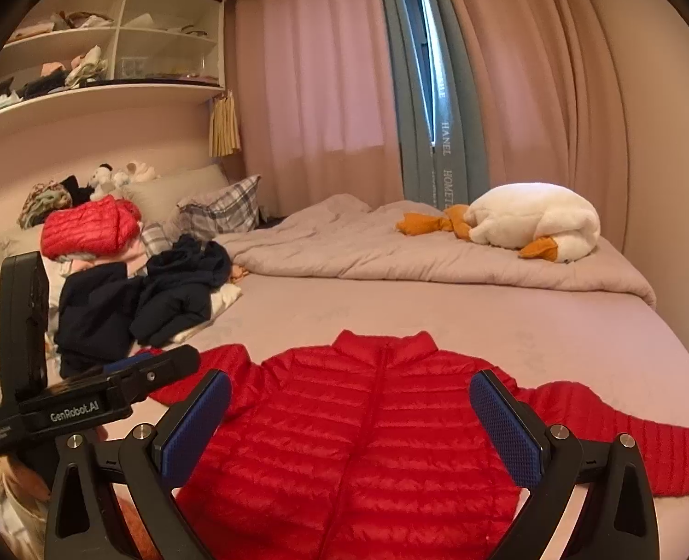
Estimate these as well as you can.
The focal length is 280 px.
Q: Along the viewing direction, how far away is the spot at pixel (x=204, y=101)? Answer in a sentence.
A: The spot at pixel (x=204, y=101) has a depth from the camera of 151.2 centimeters.
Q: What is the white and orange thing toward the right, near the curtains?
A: A plush toy, like a duck or goose
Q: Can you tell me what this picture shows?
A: A bed with clothes and a plush toy on it, seen from behind black gripper jaws with blue pads, with curtains and open shelves in the background.
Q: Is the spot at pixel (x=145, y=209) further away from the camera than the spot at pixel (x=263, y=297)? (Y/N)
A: Y
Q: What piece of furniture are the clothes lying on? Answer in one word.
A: Bed
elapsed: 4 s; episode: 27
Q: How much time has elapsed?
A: 4 seconds
